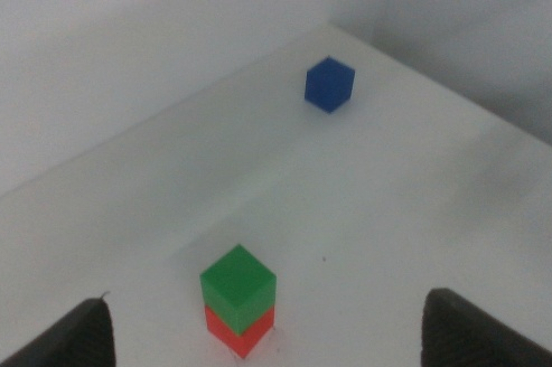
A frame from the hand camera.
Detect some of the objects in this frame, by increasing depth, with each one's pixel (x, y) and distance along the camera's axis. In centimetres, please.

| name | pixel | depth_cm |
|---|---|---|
| green cube | [239, 289] | 45.3 |
| red cube | [242, 345] | 49.9 |
| blue cube | [329, 83] | 72.2 |

